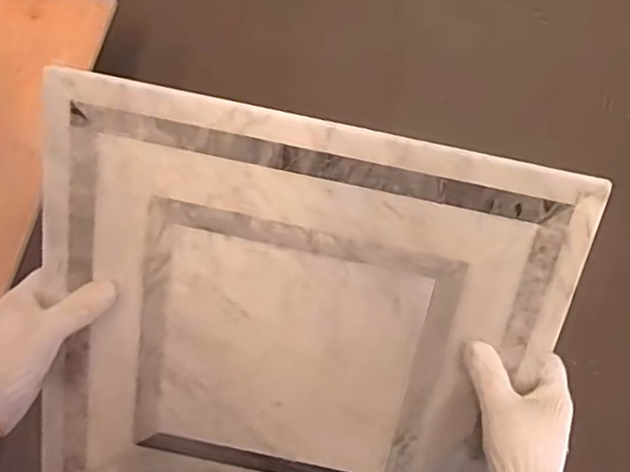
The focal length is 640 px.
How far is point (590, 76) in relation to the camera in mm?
1589

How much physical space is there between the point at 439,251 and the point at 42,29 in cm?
135.6

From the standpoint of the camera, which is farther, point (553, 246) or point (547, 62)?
point (547, 62)

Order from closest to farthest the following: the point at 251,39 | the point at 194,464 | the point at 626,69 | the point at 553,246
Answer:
the point at 553,246, the point at 194,464, the point at 626,69, the point at 251,39

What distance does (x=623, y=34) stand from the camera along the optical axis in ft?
5.175

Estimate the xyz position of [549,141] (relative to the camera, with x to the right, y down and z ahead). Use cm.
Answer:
(60.4, -24.5, 157.8)

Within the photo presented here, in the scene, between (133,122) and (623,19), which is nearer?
(133,122)

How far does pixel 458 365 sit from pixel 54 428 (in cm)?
35.9

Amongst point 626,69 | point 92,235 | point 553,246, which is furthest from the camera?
point 626,69

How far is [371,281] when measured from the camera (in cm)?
48.4

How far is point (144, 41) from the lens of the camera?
1.689 metres

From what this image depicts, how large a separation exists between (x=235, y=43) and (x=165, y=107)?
4.612 ft

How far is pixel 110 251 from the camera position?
0.513 m

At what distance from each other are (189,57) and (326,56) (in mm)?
378

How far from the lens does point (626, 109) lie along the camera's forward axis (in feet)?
5.062

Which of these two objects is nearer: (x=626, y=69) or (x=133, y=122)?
(x=133, y=122)

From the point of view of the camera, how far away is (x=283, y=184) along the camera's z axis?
464 millimetres

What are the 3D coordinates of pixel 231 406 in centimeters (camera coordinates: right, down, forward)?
(-6.8, 14.3, 56.2)

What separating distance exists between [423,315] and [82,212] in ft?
0.880

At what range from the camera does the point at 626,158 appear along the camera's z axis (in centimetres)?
152.5

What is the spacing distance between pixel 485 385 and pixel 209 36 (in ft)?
4.937

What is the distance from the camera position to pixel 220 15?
175.3 centimetres

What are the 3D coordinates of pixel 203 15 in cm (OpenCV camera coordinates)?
(-29.5, -60.2, 173.8)
